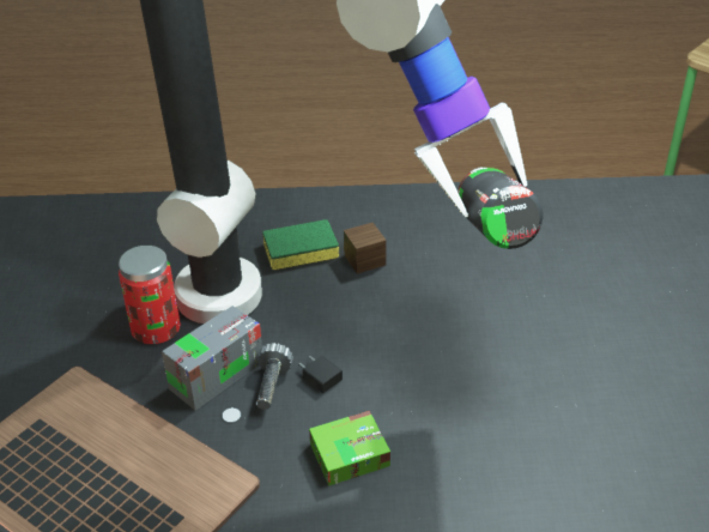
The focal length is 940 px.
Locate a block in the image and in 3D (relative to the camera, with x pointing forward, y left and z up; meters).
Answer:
(364, 247), at (1.464, -0.016, 0.029)

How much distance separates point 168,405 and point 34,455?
17.9cm

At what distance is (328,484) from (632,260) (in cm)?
64.3

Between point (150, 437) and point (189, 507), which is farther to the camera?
point (150, 437)

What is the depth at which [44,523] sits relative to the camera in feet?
3.71

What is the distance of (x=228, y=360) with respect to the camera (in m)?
1.28

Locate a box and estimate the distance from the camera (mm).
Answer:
(212, 357), 1254 mm

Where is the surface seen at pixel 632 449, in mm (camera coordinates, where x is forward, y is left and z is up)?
(1216, -358, -236)

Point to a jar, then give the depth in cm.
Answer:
(149,294), 131.0 cm

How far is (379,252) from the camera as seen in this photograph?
148.2cm

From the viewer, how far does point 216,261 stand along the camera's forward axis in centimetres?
136.1

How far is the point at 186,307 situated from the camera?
139.9 cm

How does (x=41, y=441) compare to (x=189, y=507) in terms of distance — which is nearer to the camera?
(x=189, y=507)

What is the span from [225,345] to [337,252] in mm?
312

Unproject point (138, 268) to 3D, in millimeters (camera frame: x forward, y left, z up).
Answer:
(1297, 295, -4)

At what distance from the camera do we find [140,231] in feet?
5.19

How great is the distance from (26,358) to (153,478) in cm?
31.1

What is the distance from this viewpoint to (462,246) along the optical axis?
5.055ft

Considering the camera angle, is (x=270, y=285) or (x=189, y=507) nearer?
(x=189, y=507)

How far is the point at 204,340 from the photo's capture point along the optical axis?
50.18 inches
